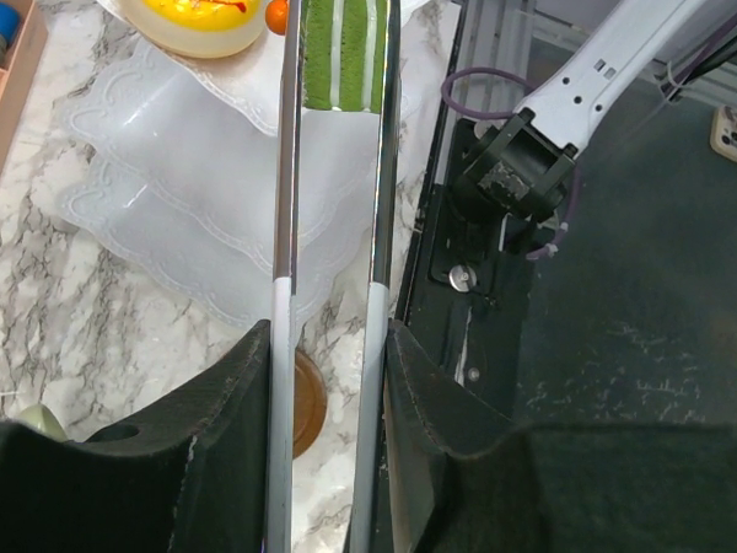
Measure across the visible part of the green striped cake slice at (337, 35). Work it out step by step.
Actual span ≈ 2.1 cm
Edges: (305, 34), (385, 38)
Span in the image = √((385 − 305)² + (38 − 34)²) = 80 px
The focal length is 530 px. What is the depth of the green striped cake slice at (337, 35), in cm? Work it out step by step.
Distance = focal length × actual span / span in the image = 530 × 2.1 / 80 = 13.9 cm
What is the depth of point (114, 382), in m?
0.446
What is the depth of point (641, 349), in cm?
58.0
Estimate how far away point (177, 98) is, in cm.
38.5
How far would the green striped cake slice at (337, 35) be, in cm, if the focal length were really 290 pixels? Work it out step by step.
Distance = focal length × actual span / span in the image = 290 × 2.1 / 80 = 7.6 cm
